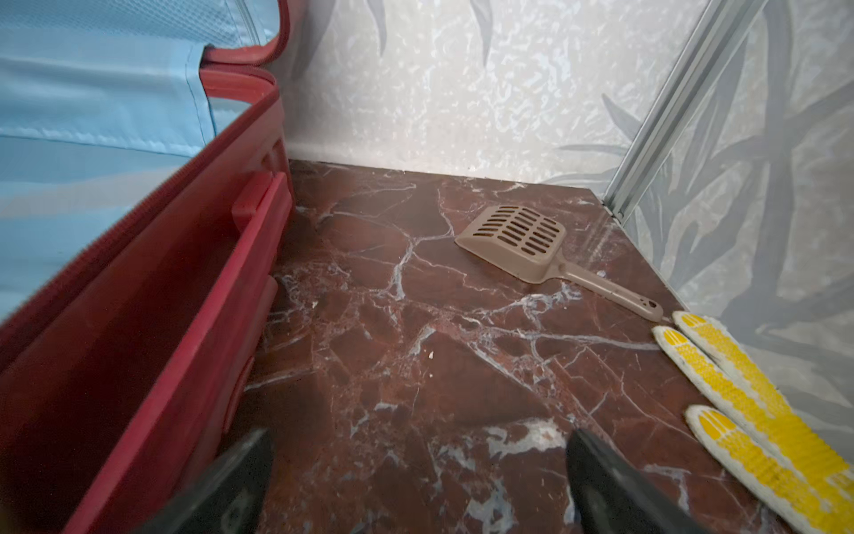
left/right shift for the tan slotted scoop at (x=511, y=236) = Right by 92 millimetres
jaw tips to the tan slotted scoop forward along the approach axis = 220 millimetres
